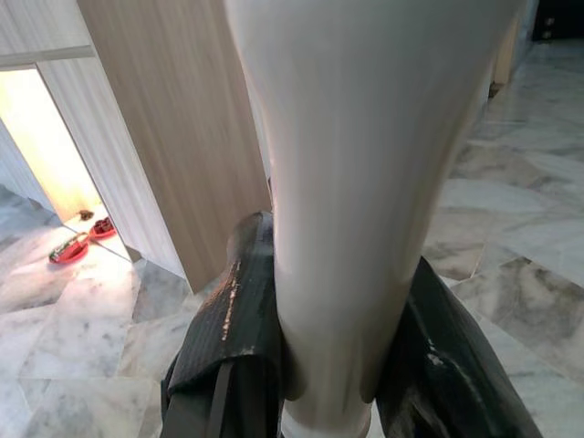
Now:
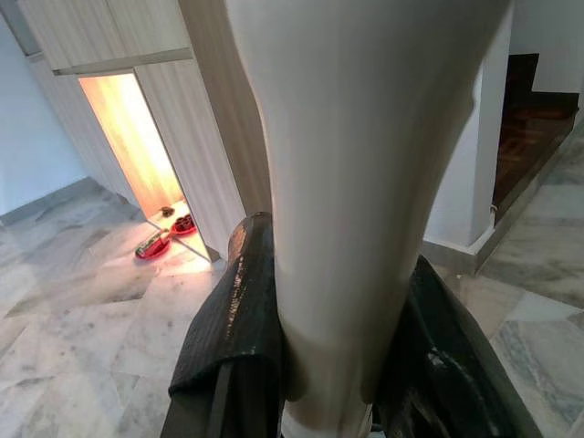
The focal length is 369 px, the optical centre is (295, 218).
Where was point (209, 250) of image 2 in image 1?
[129, 250]
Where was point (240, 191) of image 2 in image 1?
[152, 187]
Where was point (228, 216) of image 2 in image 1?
[144, 215]
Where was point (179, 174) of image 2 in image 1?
[92, 174]
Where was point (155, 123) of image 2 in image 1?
[63, 122]
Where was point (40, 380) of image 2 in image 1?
out of view
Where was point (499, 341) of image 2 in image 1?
hidden
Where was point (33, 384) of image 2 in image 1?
out of view
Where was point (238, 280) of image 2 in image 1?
on the gripper
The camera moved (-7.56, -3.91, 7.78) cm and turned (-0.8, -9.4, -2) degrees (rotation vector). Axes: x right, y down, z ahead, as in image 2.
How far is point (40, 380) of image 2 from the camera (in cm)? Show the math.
Match in image 1: out of view, so can't triangulate
Depth: about 114.7 cm
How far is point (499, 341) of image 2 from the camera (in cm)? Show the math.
Match in image 1: hidden, so can't triangulate
Depth: about 94.2 cm
